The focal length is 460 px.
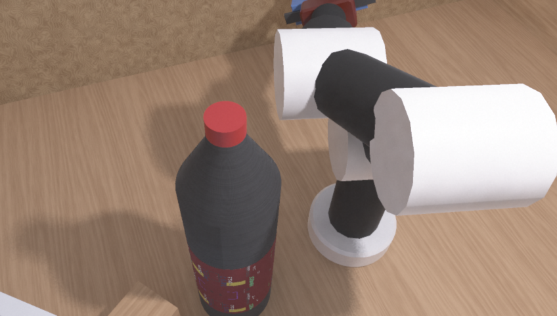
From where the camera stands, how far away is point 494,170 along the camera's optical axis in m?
0.281

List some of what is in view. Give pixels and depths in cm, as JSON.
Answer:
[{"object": "bottle", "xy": [230, 214], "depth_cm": 34.8}]

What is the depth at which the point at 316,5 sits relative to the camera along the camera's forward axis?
0.554 meters

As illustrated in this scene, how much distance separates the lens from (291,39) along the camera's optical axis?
414 millimetres

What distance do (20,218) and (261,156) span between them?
42.3 centimetres

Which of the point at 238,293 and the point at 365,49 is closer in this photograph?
the point at 365,49

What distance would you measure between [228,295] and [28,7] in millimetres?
487

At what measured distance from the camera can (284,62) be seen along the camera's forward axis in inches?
15.88

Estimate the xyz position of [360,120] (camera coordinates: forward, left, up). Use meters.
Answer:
(0.358, -0.064, 0.030)

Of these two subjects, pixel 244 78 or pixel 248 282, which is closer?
pixel 248 282

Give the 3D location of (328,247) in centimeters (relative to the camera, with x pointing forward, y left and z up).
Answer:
(57.0, -6.2, -11.1)

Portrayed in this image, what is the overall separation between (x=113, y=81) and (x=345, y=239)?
47.6 cm

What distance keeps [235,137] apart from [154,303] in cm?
26.5

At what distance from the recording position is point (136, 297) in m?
0.494

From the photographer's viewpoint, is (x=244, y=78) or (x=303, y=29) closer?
(x=303, y=29)

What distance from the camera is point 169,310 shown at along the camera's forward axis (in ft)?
1.598

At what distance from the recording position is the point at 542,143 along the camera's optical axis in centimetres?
28.2

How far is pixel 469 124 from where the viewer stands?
0.917 ft
